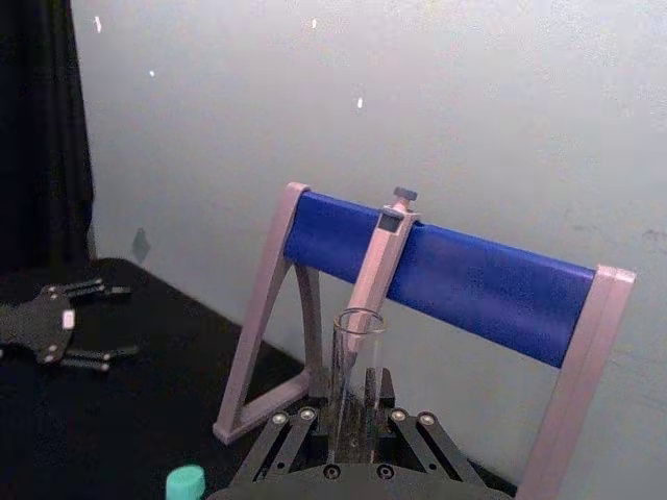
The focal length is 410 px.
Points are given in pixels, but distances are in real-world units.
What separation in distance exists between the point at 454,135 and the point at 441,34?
99 mm

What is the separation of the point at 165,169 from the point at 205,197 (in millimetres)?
121

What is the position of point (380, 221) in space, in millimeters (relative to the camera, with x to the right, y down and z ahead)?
(38, -22, 317)

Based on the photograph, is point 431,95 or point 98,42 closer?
point 431,95

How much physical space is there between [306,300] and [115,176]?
0.596m

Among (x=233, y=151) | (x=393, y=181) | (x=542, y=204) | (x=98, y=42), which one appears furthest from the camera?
(x=98, y=42)

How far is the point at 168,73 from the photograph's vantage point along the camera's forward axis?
2.237ft

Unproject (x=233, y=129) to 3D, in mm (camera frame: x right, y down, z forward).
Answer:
(-145, -181, 613)

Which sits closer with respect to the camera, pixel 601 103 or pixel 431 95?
pixel 601 103

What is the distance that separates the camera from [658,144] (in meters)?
0.318

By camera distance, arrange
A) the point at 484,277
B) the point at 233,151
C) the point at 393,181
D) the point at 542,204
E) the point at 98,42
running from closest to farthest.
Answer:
the point at 484,277 → the point at 542,204 → the point at 393,181 → the point at 233,151 → the point at 98,42

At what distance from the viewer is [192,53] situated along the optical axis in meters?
0.636

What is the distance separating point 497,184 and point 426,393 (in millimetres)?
254

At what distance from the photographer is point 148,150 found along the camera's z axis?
2.489ft

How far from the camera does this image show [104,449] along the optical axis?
0.404 m

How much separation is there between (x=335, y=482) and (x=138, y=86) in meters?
0.816

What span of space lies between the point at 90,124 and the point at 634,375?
1012 millimetres

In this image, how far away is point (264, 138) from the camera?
1.898 ft

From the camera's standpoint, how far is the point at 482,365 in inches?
17.25

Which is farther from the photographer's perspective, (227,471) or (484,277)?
(227,471)

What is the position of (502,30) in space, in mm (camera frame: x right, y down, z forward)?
(156, -199, 369)

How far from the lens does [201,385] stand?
52.0 cm

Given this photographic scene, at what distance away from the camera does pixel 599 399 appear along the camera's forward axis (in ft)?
1.229
